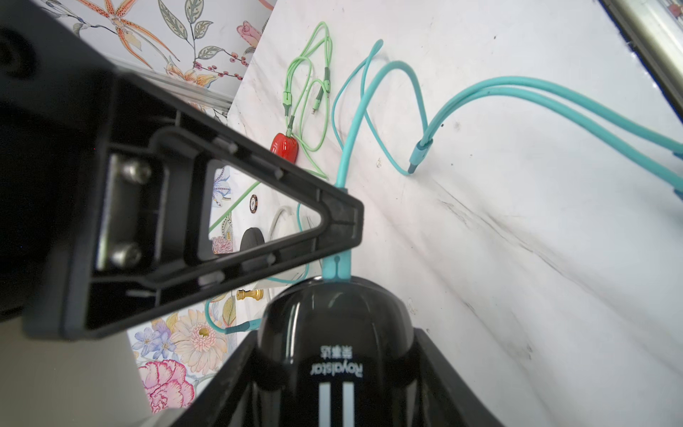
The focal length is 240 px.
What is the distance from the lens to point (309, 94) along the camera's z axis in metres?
0.38

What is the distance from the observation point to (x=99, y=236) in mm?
61

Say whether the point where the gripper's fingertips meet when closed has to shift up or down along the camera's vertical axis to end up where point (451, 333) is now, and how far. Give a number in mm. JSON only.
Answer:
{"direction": "down", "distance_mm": 44}

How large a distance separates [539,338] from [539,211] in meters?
0.07

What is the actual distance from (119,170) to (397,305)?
9.0 centimetres

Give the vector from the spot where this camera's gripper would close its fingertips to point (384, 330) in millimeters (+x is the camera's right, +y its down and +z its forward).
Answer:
(14, -16, -22)

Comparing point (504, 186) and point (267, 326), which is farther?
point (504, 186)

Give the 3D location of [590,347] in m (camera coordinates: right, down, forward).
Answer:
(0.140, 0.073, 0.133)

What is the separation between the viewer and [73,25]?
0.55m

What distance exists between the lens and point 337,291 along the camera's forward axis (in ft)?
0.25

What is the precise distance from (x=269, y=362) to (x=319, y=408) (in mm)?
19

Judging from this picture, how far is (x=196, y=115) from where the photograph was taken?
7.0cm

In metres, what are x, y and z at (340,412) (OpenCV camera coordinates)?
(0.001, 0.050, 0.063)

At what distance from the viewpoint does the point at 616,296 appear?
127 mm

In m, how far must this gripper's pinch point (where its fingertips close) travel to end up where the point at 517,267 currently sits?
0.14

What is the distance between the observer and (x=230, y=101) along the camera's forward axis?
820 millimetres

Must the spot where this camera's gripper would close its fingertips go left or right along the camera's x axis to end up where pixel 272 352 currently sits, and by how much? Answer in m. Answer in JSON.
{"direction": "left", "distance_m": 0.020}

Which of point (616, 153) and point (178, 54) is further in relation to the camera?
point (178, 54)

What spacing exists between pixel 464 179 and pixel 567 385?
13.3 centimetres

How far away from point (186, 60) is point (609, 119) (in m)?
0.86

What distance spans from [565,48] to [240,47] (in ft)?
2.41

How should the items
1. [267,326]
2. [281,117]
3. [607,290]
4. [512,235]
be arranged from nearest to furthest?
[267,326] < [607,290] < [512,235] < [281,117]

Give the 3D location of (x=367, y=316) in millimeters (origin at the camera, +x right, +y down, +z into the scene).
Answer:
(9, 31, 73)

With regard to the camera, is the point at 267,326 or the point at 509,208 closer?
the point at 267,326

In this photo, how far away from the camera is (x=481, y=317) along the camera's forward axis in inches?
6.92

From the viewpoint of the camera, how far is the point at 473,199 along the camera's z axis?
18.5 centimetres

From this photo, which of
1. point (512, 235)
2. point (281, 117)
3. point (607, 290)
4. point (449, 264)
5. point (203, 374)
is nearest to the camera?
point (607, 290)
